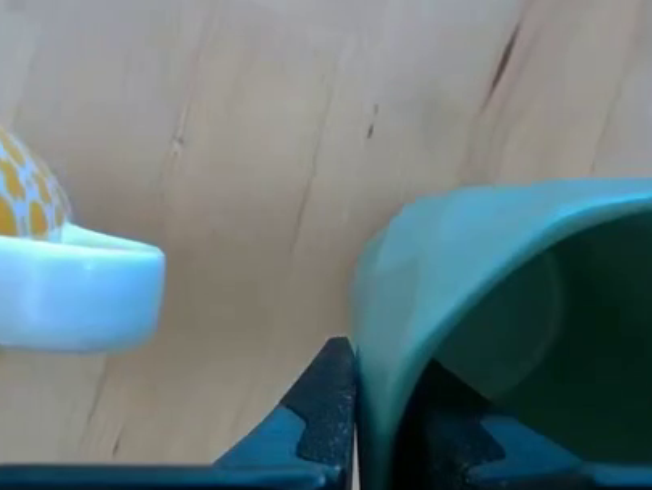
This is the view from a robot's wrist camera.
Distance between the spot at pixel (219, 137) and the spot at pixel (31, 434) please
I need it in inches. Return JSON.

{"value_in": 4.4}

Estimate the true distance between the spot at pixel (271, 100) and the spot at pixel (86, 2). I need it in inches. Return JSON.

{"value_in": 2.5}

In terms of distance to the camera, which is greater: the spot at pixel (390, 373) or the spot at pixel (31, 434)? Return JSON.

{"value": "spot at pixel (31, 434)"}

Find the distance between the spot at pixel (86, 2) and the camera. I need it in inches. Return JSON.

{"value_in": 6.3}

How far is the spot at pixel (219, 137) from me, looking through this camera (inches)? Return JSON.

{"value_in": 6.6}

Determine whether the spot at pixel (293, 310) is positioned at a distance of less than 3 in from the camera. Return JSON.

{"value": false}

